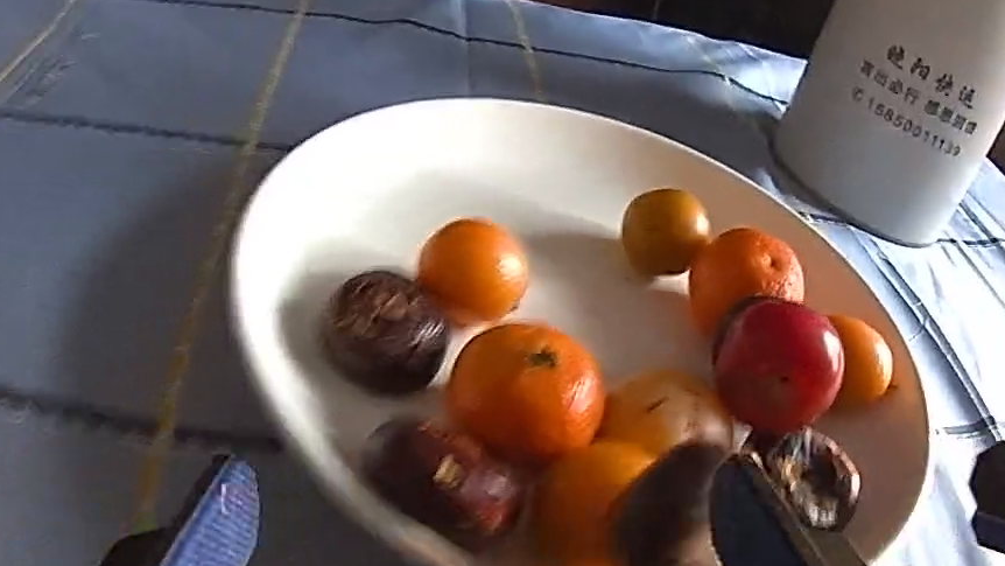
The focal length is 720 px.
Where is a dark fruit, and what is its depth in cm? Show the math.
Location: (385, 332)
Opposite edges: (360, 384), (412, 280)
Size in the image = sqrt((412 - 360)^2 + (384 - 280)^2) = 116 px
Real size ≈ 3.7 cm
Depth = focal length * real size / size in the image = 720 * 3.7 / 116 = 23.0 cm
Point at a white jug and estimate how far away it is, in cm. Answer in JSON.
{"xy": [922, 53], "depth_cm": 34.5}
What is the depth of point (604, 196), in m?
0.33
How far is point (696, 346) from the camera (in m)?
0.28
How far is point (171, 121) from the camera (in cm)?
32.4
